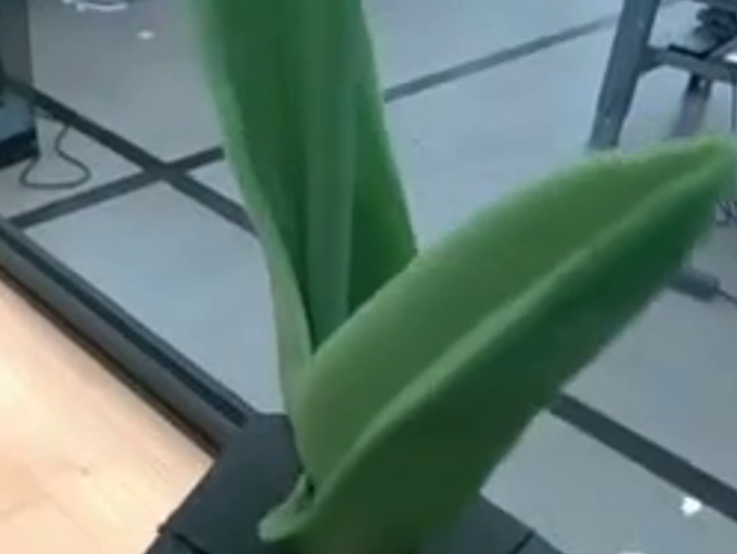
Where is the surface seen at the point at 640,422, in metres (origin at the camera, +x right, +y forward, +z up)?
(0.484, 1.827, -0.264)

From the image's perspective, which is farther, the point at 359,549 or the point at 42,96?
the point at 42,96

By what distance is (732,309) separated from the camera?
2188mm

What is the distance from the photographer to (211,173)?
2.346 m

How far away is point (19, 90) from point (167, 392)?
2.113 meters

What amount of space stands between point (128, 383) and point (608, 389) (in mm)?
1589

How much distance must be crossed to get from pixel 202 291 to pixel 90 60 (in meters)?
1.286

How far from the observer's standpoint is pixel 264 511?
7.8 centimetres

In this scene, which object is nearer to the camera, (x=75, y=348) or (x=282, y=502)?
(x=282, y=502)

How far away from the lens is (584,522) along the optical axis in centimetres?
159.0

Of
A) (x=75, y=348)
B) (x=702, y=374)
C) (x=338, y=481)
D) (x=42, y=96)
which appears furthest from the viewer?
(x=42, y=96)

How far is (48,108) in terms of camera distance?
2.566 m

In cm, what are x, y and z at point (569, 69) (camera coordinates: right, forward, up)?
(62.7, 319.8, 66.4)

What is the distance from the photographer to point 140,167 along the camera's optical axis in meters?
2.341

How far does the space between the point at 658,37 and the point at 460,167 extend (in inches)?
33.50

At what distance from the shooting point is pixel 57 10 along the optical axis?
10.547 ft

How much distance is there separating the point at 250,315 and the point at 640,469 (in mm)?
759

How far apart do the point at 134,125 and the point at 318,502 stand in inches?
101.08

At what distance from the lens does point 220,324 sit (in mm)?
1846

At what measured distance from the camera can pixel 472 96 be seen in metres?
2.933

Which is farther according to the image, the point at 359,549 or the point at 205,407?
the point at 205,407

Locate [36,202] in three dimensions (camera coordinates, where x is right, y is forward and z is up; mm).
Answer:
(-777, 2151, 174)

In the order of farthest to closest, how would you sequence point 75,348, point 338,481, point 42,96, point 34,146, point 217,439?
1. point 42,96
2. point 34,146
3. point 75,348
4. point 217,439
5. point 338,481
